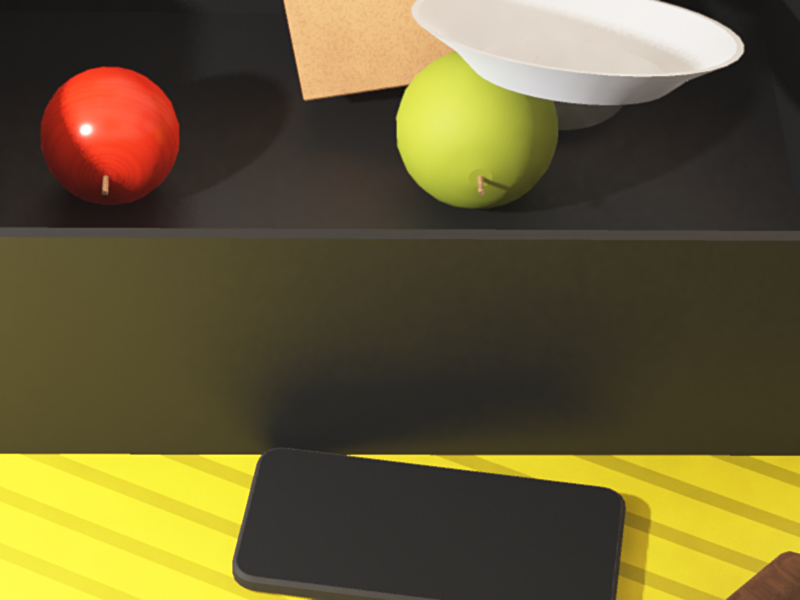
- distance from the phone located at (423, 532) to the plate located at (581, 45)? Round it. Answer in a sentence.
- The estimated distance from the plate located at (581, 45) to the phone located at (423, 532) is 25 cm.
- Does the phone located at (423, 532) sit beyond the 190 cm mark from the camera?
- nope
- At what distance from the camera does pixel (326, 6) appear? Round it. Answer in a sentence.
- The estimated depth of pixel (326, 6) from the camera is 118 cm.
